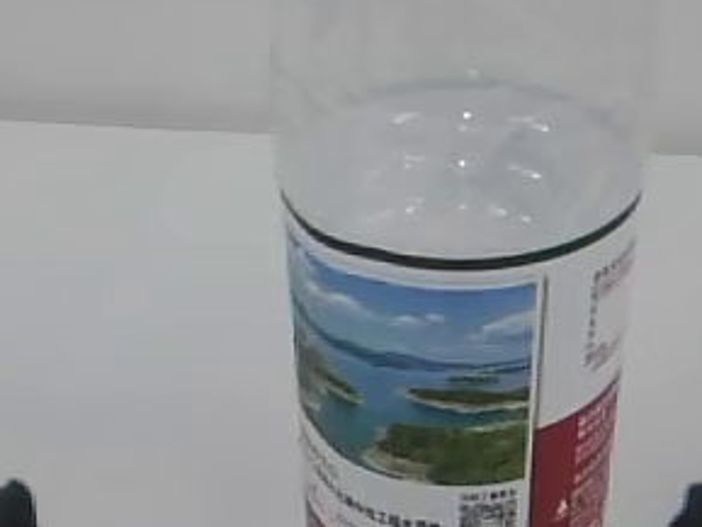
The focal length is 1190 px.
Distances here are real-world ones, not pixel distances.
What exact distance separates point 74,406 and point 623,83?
0.788ft

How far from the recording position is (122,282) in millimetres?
399

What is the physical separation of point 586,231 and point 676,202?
10.15 inches

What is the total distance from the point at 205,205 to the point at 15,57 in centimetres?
12.0

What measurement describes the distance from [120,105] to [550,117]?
345 mm

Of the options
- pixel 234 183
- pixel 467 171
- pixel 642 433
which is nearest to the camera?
pixel 467 171

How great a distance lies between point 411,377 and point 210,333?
0.615 feet

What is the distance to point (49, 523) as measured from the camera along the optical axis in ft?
1.019

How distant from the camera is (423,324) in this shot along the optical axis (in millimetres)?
188

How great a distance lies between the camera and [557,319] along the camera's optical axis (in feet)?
0.621

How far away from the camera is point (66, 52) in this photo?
1.601 ft

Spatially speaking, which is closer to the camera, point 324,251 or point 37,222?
point 324,251

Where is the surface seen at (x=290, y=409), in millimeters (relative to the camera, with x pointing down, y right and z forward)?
(42, -18, 344)

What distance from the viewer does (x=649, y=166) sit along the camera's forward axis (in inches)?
17.68

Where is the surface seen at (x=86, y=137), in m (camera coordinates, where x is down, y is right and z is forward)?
(-0.051, -0.107, 0.484)

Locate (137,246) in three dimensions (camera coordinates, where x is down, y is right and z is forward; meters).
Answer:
(-0.006, -0.075, 0.416)

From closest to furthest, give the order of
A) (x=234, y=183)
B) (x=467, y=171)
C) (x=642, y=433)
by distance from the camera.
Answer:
(x=467, y=171), (x=642, y=433), (x=234, y=183)

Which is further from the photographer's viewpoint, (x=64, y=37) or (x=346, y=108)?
(x=64, y=37)

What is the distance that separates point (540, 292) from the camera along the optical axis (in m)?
0.185

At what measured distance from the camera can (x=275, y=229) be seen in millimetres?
422

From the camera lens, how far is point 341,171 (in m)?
0.184

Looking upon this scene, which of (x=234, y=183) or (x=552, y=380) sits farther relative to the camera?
(x=234, y=183)

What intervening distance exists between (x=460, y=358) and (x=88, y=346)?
20.6 cm
